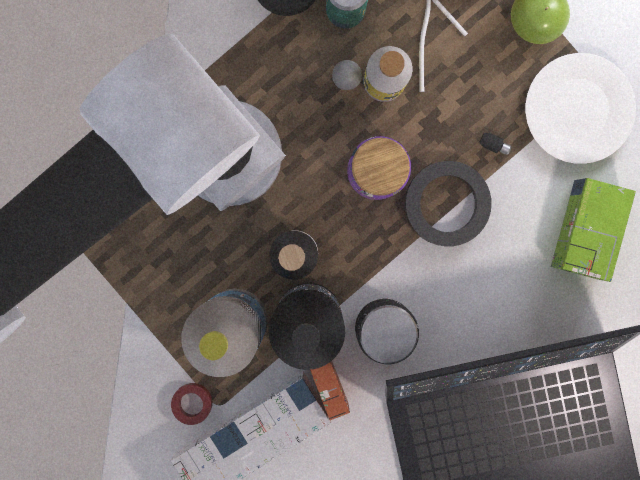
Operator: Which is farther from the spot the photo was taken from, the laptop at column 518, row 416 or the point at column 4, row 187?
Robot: The point at column 4, row 187
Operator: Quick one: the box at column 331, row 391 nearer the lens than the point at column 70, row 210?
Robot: No
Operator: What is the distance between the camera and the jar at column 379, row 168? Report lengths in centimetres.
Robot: 138 cm
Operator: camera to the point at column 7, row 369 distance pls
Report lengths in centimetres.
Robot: 229 cm
